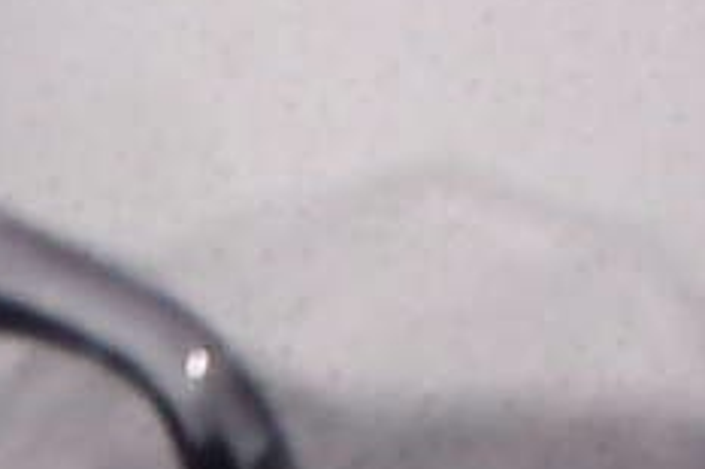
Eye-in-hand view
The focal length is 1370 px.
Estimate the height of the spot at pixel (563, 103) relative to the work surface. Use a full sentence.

Relative to the work surface, the height of the spot at pixel (563, 103) is 0.0 centimeters.

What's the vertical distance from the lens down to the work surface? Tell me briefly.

The lens's height over the work surface is 15.1 centimeters.

